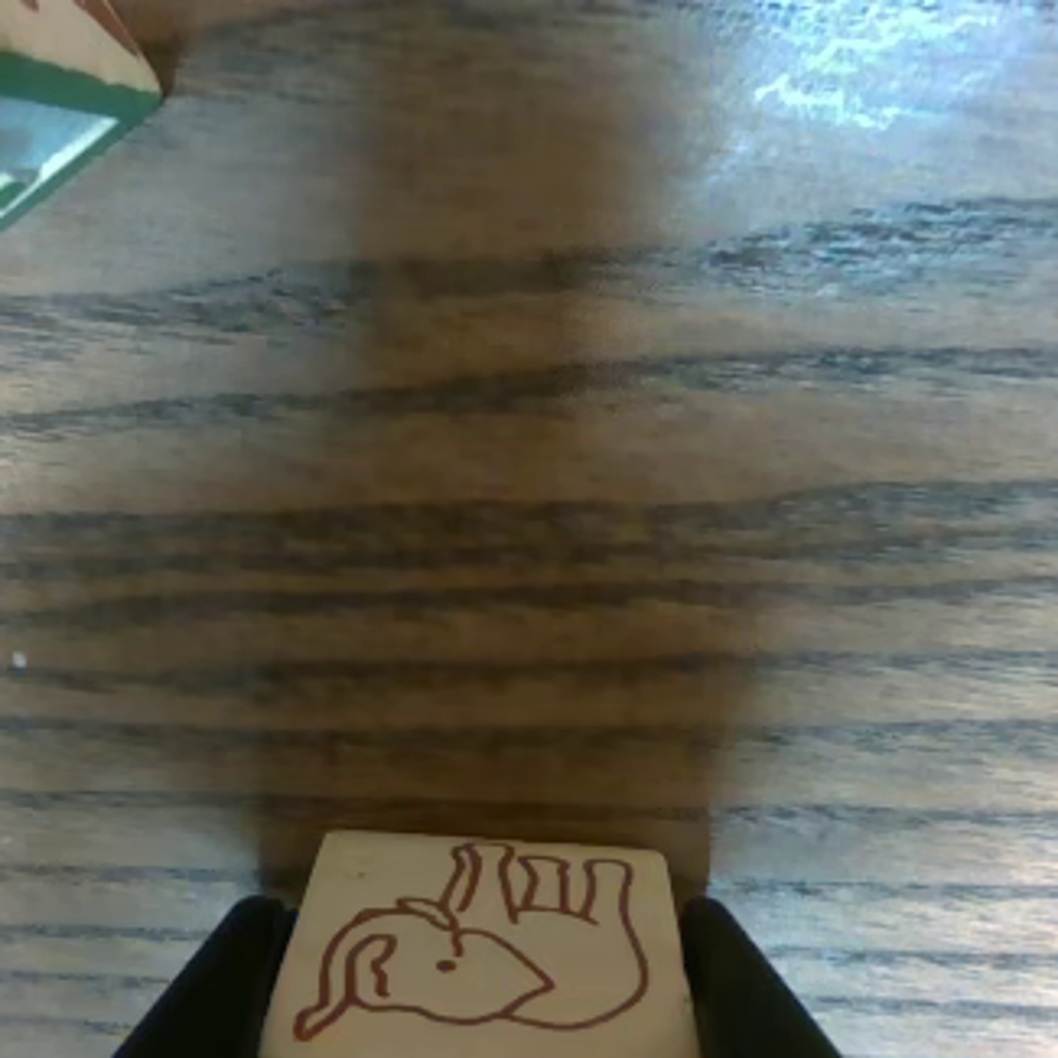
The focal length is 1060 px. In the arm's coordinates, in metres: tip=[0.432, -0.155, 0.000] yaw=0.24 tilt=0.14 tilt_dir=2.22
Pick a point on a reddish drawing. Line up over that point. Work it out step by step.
Reddish drawing: pixel (519, 948)
Spot straight below the gripper: (445, 924)
Offset right in the picture: about 0.007 m
Offset up in the picture: about 0.011 m (as if seen from straight overhead; perspective puts the point's pixel below the landing spot)
Picture right, in the arm's axes = (cos(yaw), sin(yaw)) = (cos(0.24), sin(0.24)) = (0.971, 0.238)
Picture up, in the arm's axes = (-sin(yaw), cos(yaw)) = (-0.238, 0.971)
Move = offset right * picture right + offset up * picture up = 0.007 * (0.971, 0.238) + 0.011 * (-0.238, 0.971) = (0.004, 0.012) m
New position = tip + move = (0.432, -0.155) + (0.004, 0.012) = (0.436, -0.143) m
Distance to move = sqrt(0.004^2 + 0.012^2) = 0.013 m
Already lined up (within 0.02 m)? 0.013 < 0.02, so yes
